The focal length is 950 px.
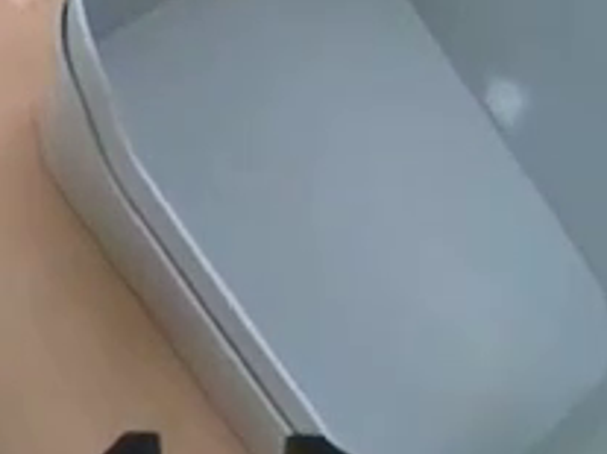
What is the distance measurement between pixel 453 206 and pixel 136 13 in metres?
0.119

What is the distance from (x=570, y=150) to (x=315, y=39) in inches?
3.35

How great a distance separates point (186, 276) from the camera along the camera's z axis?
227 mm

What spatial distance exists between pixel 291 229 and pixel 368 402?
5.9 cm

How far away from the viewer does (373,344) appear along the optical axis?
12.04 inches

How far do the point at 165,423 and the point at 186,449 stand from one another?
1.0cm

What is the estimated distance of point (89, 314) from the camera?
27.5cm

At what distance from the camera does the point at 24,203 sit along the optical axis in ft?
0.896

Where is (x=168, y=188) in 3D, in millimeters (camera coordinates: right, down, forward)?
(-41, -11, 286)

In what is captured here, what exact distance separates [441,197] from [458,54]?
45 millimetres

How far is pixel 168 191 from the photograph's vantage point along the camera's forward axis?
286mm

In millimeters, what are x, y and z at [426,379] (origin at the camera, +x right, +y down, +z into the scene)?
(38, 49, 311)

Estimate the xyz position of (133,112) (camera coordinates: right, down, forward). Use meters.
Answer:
(-0.051, -0.034, 0.286)

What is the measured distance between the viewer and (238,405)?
0.263 m

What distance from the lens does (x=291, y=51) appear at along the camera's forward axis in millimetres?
308

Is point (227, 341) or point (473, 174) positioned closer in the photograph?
point (227, 341)

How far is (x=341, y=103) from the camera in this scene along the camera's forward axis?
0.313m

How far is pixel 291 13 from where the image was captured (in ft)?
1.017

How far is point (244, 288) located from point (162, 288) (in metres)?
0.044

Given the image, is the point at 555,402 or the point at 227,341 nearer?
the point at 227,341
